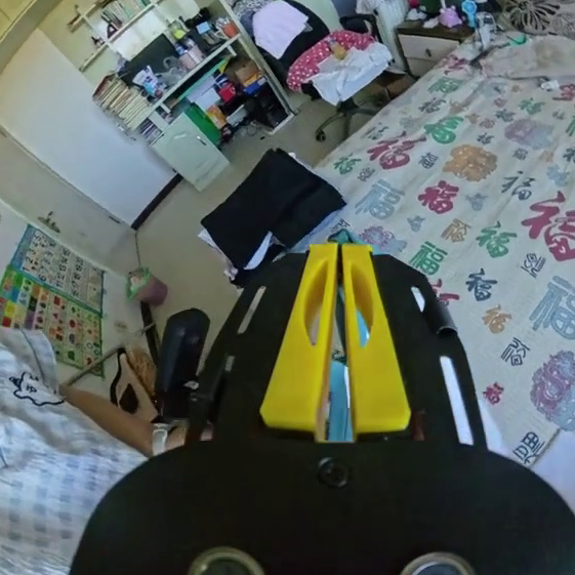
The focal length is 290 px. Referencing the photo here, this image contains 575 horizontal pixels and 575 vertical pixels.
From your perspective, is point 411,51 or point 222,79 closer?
point 411,51

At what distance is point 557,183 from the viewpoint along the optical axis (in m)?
0.514

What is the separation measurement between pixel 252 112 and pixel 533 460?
8.730 feet

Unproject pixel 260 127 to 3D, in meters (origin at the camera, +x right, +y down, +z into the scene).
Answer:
(-0.262, -1.323, 2.190)

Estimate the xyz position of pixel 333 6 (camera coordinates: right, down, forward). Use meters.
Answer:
(0.264, -2.176, 1.548)

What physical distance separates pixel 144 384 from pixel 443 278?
1.115m

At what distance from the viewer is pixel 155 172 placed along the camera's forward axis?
2.421 meters

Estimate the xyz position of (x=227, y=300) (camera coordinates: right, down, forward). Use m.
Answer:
(-0.338, 0.077, 1.608)

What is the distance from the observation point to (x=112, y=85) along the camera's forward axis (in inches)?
55.84

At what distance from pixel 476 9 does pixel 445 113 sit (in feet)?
2.870

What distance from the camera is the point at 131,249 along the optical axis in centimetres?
242.1

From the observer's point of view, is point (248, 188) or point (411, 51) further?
point (411, 51)

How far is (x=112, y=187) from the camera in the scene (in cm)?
227.9

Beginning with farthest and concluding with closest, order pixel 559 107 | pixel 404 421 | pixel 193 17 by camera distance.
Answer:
pixel 193 17, pixel 559 107, pixel 404 421

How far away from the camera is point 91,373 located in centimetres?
120.9

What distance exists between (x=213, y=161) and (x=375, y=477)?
2389 millimetres

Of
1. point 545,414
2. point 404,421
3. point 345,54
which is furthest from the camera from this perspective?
point 345,54

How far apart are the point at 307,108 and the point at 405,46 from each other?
92.1 centimetres

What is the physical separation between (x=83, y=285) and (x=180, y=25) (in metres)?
1.937

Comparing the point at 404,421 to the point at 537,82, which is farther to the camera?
the point at 537,82

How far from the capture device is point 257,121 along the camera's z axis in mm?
2214

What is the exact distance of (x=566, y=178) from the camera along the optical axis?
500 mm

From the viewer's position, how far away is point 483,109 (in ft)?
2.386
